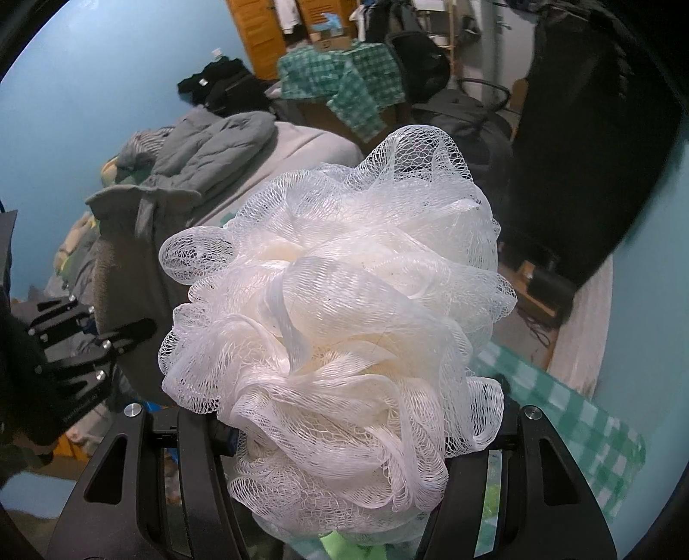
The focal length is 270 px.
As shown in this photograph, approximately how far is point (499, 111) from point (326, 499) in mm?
1549

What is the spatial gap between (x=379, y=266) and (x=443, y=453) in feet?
0.190

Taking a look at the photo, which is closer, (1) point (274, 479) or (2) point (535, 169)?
(1) point (274, 479)

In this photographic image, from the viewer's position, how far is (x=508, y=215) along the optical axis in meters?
0.859

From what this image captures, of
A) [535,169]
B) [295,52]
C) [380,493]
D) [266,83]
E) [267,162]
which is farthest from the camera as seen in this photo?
[266,83]

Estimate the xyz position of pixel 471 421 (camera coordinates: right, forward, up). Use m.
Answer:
(0.039, 0.060, -0.040)

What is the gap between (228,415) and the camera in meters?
0.068

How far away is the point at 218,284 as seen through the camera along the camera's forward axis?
0.090m

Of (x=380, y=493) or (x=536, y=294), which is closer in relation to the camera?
(x=380, y=493)

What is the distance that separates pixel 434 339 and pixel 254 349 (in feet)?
0.168

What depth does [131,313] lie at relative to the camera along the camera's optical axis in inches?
6.09

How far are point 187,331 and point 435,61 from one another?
1.479 m

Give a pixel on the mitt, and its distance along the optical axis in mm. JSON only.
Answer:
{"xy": [129, 266], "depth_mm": 141}

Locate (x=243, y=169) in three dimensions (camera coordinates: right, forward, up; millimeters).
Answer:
(-389, 1062, 483)

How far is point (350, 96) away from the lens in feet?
4.021

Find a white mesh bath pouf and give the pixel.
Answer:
(341, 328)

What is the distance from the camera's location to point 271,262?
8.9 centimetres

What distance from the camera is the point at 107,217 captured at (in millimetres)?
126

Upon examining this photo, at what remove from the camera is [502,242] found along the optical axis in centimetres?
100.7
